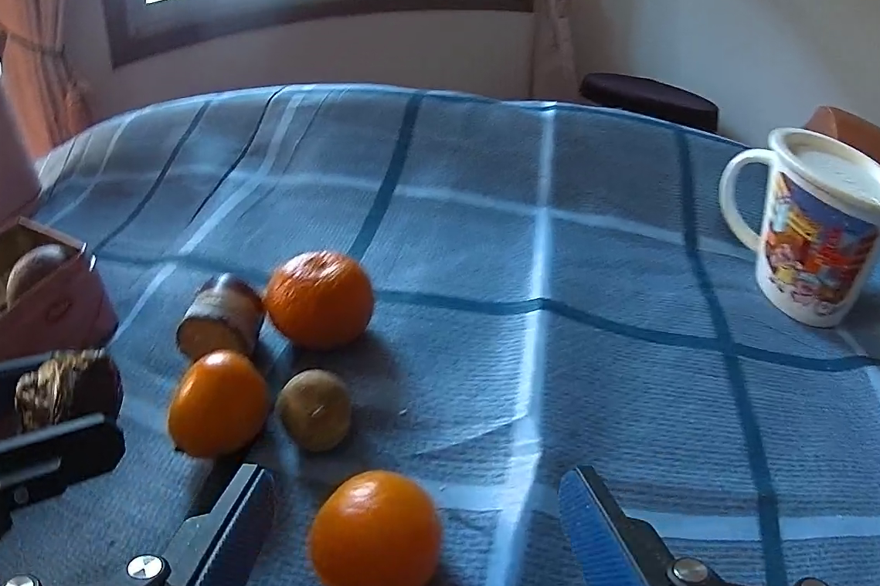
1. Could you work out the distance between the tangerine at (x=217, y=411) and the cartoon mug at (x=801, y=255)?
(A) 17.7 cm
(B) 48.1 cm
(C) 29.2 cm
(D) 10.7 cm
C
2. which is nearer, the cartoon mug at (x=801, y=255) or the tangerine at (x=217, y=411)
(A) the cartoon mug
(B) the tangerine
B
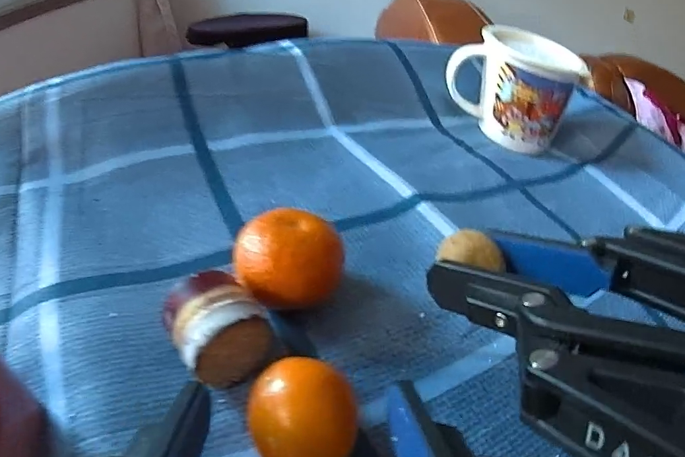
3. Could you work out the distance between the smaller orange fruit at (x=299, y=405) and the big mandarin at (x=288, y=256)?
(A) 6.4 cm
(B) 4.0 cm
A
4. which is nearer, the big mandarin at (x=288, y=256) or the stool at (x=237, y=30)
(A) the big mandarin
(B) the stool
A
